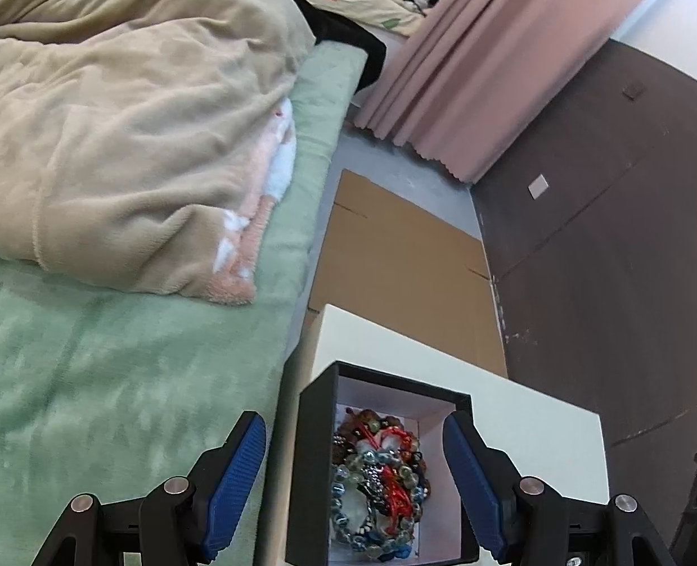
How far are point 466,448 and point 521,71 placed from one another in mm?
1605

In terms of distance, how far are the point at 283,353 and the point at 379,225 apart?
95.9 centimetres

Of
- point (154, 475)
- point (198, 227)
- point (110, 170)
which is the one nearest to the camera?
point (154, 475)

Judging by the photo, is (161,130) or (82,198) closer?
(82,198)

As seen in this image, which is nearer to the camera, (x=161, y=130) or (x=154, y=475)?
(x=154, y=475)

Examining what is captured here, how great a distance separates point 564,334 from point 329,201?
0.84 meters

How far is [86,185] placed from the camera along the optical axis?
0.17 m

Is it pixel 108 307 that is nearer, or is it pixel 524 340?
pixel 108 307

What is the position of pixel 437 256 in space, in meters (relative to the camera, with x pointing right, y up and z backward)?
(0.321, 0.099, -1.221)

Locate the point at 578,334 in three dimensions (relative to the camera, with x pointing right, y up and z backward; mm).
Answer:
(657, -128, -824)

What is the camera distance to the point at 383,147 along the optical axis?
5.072 feet

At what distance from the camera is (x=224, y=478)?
0.07 m

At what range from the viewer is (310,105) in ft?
1.72

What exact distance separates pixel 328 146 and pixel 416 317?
24.90 inches

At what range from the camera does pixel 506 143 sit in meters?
1.43

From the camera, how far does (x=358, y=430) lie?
199 mm

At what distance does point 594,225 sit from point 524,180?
0.50m

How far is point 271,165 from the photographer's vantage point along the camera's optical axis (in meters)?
0.34

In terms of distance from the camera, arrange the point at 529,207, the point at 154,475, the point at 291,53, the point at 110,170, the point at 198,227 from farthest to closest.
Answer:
the point at 529,207
the point at 291,53
the point at 198,227
the point at 110,170
the point at 154,475

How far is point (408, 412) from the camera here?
0.768ft

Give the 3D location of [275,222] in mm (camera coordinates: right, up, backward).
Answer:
(-70, 59, -324)

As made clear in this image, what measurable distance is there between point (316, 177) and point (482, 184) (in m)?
1.47

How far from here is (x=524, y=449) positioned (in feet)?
0.95
